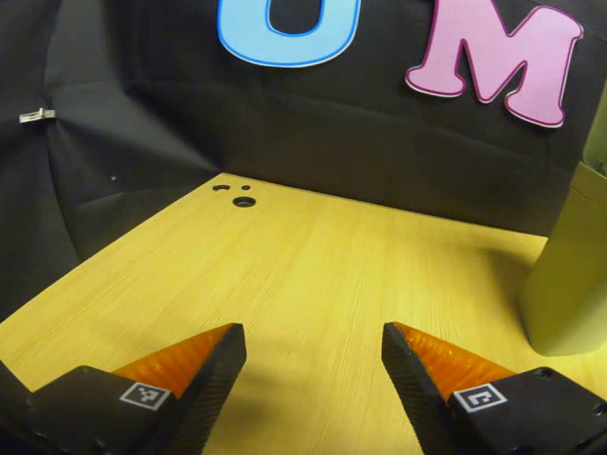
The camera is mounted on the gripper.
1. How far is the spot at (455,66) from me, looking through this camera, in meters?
Roughly 0.409 meters from the viewpoint.
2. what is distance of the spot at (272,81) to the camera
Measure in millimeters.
About 524 millimeters.
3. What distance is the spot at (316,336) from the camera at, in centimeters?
Depth: 36.3 centimeters.
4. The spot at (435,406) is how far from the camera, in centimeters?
The depth is 7.7 centimeters.
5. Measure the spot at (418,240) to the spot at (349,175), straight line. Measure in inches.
Roughly 9.0 inches.
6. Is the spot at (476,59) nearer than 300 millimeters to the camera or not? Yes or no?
No.
